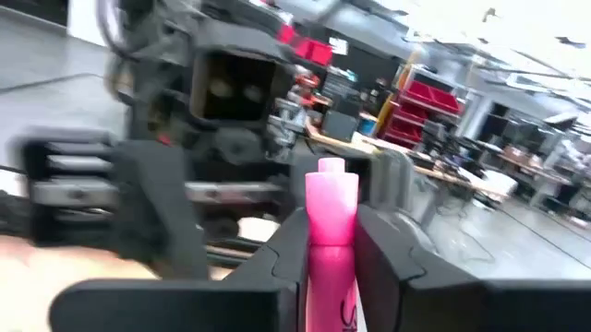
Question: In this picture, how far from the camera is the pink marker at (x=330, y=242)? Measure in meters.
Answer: It's 0.09 meters away.

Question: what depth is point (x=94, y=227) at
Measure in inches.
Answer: 6 inches, roughly.

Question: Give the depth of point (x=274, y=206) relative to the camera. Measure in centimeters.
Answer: 19 centimeters from the camera.

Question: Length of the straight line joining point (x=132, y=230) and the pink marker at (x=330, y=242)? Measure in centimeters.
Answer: Approximately 10 centimeters.

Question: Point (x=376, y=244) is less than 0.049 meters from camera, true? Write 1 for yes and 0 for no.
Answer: 0

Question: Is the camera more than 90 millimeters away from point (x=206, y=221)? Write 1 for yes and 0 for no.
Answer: 1

